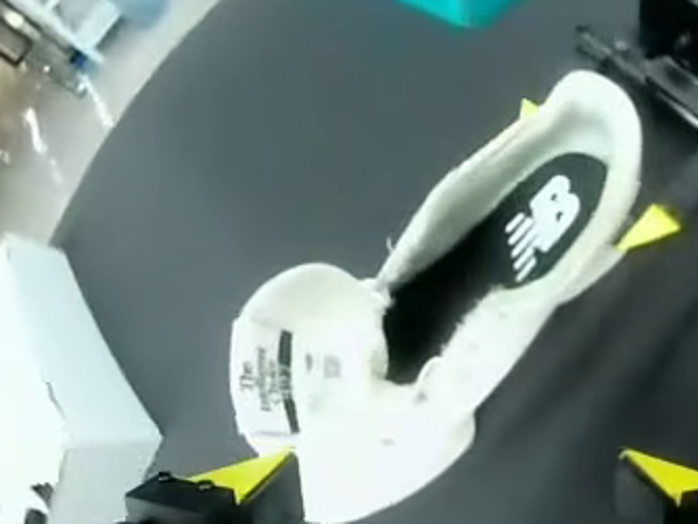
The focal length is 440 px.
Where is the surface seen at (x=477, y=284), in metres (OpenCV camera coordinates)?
(0.079, 0.014, 0.264)

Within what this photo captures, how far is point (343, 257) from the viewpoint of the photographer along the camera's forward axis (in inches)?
12.36

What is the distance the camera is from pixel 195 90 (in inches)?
17.41

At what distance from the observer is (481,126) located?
297mm

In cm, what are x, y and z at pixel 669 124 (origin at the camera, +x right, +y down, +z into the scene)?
(17.7, -8.5, 19.5)

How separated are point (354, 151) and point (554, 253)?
6.97 inches

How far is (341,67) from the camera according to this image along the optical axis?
364 mm

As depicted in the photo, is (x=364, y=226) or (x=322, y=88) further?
(x=322, y=88)

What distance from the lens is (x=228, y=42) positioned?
1.459 ft

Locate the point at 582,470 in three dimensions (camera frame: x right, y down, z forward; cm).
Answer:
(13.5, 12.7, 21.7)

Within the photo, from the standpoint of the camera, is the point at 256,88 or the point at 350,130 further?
the point at 256,88

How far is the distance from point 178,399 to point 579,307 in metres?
0.322

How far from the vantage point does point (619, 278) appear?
23.5 centimetres

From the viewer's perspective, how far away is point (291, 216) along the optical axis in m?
0.342

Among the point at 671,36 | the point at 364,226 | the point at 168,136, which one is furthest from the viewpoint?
the point at 168,136

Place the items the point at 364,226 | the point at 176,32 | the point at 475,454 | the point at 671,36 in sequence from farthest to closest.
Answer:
the point at 176,32 > the point at 364,226 > the point at 475,454 > the point at 671,36

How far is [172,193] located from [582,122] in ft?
1.190

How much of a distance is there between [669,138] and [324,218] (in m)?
0.240

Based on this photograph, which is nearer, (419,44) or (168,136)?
(419,44)

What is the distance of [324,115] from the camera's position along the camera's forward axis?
355 millimetres

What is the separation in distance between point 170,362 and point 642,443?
36.8 centimetres

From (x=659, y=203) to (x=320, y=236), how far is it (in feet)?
0.750

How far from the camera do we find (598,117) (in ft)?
0.579
